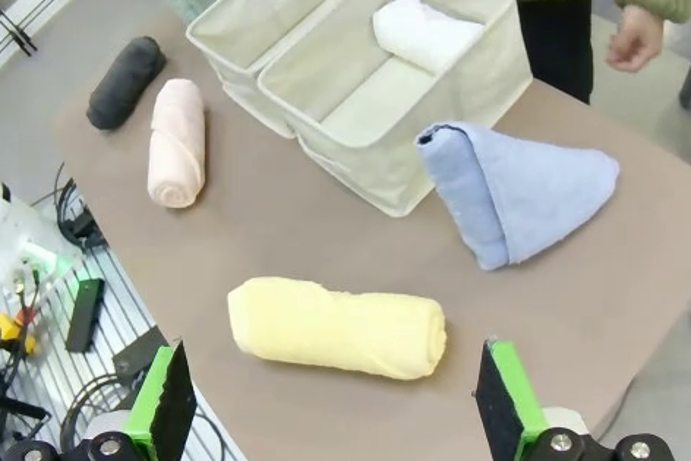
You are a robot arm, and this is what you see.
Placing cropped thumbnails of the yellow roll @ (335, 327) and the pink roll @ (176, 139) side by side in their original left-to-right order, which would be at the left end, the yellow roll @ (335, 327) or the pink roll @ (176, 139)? The pink roll.
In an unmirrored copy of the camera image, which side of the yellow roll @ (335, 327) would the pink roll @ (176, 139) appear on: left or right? Left.
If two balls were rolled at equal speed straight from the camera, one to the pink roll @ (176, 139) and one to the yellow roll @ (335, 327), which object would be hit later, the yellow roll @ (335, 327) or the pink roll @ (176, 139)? The pink roll.
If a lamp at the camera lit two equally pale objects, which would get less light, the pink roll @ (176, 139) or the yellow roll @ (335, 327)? The pink roll.
